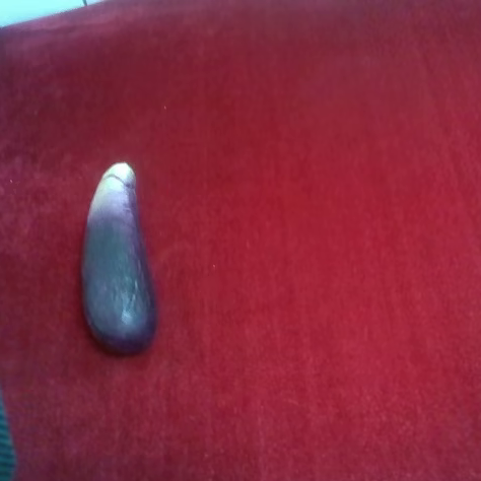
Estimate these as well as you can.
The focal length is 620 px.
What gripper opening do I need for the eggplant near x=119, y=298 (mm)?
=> 38 mm.
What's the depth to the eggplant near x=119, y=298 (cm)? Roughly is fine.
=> 37 cm.
